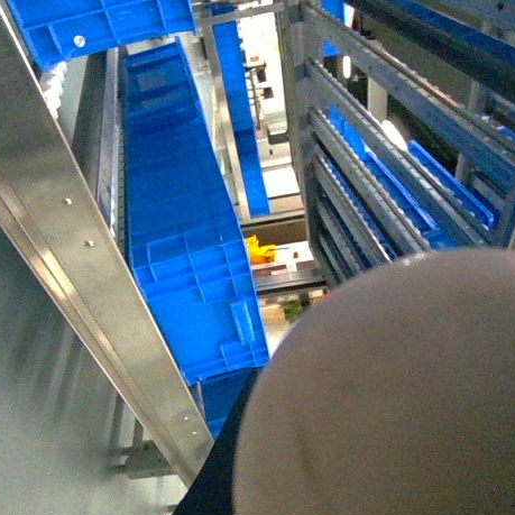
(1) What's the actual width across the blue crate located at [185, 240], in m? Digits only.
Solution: 0.158
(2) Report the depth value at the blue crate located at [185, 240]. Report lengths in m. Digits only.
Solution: 0.637
